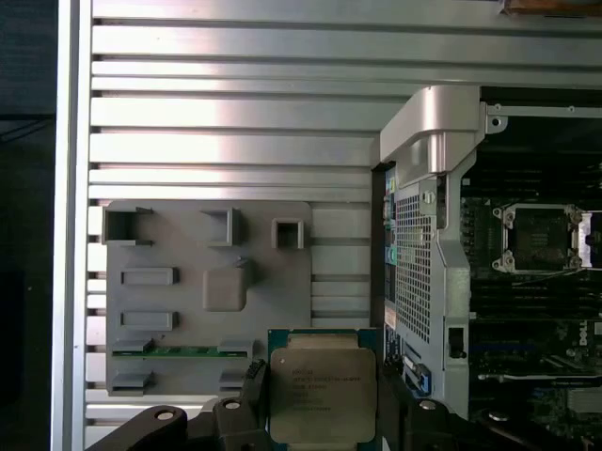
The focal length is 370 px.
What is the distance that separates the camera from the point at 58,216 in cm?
39.9

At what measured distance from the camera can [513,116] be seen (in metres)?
0.242

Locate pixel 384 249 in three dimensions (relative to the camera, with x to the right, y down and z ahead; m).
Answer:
(0.088, 0.020, 0.390)

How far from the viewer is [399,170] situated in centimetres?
34.6

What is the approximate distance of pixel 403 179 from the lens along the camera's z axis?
1.091 feet

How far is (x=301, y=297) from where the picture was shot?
40.2 cm

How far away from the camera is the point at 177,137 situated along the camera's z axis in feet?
1.329

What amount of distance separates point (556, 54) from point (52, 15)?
1496 millimetres

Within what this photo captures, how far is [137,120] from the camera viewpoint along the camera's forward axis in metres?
0.405

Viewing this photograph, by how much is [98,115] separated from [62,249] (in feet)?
0.497

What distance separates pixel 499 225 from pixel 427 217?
169 millimetres

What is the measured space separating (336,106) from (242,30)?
0.134 meters

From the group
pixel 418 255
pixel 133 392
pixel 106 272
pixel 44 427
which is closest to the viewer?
pixel 418 255

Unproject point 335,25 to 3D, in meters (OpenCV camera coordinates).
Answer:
(0.039, -0.227, 0.410)

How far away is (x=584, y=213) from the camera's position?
1.274 feet

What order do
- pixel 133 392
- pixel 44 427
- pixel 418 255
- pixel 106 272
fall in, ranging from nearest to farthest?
pixel 418 255 → pixel 133 392 → pixel 106 272 → pixel 44 427

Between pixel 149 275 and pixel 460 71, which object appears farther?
pixel 460 71

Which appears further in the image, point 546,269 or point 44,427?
point 44,427

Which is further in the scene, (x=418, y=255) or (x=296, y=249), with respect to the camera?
(x=296, y=249)

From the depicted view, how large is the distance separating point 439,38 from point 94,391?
544 millimetres

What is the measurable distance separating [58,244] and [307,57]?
0.339 m

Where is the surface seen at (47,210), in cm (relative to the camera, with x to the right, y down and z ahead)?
(-83.9, -6.5, 122.6)

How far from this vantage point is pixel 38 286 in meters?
1.218
